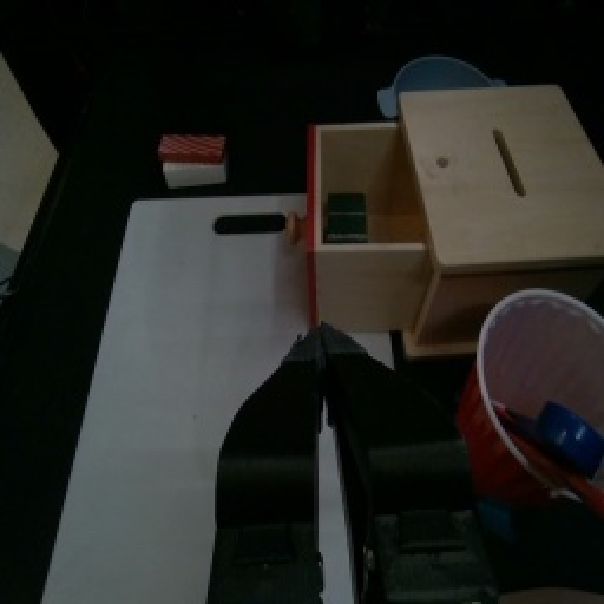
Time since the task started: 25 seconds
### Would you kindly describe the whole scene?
A dark gripper reaches over a white board with a handle slot, lying on a black surface. Beyond it is a light wooden box with an open, red-fronted drawer holding something dark green, with a light blue dish behind it. A red and white cup containing a few items stands on the right, and a small red piece and a white piece sit together at the upper left.

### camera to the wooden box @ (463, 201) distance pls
About 29.0 cm

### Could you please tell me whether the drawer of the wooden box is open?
Yes, it is open.

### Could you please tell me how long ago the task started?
25 seconds ago.

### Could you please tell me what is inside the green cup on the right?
The cup on the right is actually red with a white interior, and it holds a blue item and a red item.

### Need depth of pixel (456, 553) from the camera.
About 6.8 cm

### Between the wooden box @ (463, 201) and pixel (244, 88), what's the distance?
About 39.6 cm

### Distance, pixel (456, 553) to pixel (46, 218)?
About 51.3 cm

